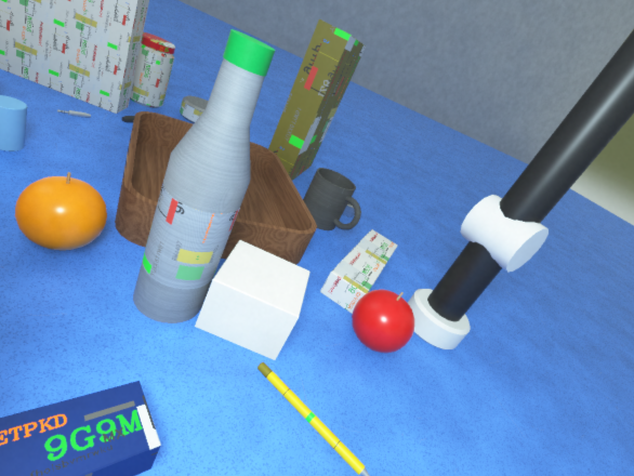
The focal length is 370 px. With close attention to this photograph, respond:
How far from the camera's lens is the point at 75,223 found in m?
0.306

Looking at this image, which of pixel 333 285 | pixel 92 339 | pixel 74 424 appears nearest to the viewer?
pixel 74 424

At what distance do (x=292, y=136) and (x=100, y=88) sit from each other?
1.063ft

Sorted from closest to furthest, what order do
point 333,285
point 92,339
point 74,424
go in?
1. point 74,424
2. point 92,339
3. point 333,285

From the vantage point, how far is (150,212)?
363 mm

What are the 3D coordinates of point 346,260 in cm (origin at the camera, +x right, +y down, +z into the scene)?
(3.8, 2.8, 47.3)

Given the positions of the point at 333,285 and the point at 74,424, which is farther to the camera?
the point at 333,285

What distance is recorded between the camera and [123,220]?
0.374 meters

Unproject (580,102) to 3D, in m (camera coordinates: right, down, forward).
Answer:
(0.258, -0.133, 0.357)

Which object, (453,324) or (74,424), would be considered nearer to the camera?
(74,424)

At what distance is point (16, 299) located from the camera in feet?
0.908

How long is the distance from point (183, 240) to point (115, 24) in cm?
48.1

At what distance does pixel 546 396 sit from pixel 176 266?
0.477 m

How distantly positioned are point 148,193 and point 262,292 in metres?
0.246

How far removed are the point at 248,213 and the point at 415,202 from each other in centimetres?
56.8

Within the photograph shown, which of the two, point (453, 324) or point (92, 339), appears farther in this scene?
point (453, 324)

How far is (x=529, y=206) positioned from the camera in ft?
1.254

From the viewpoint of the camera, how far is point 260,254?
0.358 metres

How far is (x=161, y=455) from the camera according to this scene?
0.233 meters

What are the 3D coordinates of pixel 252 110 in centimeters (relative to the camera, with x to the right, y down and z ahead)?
(-4.4, -8.8, 25.4)

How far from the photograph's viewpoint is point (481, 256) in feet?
1.360

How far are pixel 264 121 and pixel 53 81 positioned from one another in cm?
49.4

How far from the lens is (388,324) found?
1.205 feet
